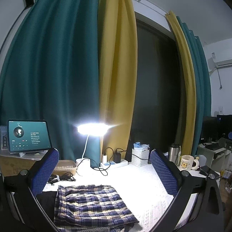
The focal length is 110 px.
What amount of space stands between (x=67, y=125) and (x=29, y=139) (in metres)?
0.23

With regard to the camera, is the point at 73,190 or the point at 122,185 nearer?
the point at 73,190

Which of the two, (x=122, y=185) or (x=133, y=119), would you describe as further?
(x=133, y=119)

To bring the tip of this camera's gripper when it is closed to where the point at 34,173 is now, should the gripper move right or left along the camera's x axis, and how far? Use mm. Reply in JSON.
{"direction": "left", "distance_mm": 46}

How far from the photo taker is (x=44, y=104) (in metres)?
0.51

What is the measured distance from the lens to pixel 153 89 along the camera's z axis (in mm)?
910

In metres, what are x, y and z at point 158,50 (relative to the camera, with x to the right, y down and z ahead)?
(0.460, -0.677, 0.934)

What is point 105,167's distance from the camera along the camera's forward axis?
25.21 inches

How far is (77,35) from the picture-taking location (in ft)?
1.64

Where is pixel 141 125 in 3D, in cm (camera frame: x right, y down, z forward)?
(20.2, 7.5, 85.0)

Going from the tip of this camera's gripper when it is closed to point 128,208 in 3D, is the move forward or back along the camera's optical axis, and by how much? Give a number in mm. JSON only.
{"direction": "forward", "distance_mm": 178}

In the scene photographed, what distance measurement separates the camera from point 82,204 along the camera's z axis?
0.901ft

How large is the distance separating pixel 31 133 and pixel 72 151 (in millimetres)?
271

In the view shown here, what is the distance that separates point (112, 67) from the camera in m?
0.59

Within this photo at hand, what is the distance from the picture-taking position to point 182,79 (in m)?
0.93

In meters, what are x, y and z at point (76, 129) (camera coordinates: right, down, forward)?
(-0.217, 0.076, 0.575)

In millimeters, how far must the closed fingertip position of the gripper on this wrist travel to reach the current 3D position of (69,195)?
317

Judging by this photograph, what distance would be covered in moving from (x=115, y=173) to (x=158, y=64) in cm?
100.5

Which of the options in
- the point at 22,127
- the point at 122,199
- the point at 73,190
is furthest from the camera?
the point at 22,127

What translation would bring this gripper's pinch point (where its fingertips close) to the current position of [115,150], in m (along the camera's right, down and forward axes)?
(0.014, 0.203, 0.597)

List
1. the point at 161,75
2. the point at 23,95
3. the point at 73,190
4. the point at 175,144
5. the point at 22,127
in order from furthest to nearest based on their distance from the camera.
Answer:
the point at 161,75, the point at 175,144, the point at 23,95, the point at 22,127, the point at 73,190

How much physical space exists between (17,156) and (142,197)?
591mm

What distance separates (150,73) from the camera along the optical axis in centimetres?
89.0

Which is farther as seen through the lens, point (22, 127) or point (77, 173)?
point (77, 173)

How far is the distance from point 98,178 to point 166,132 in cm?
77.0

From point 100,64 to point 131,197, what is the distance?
2.256 feet

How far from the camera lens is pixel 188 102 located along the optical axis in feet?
2.85
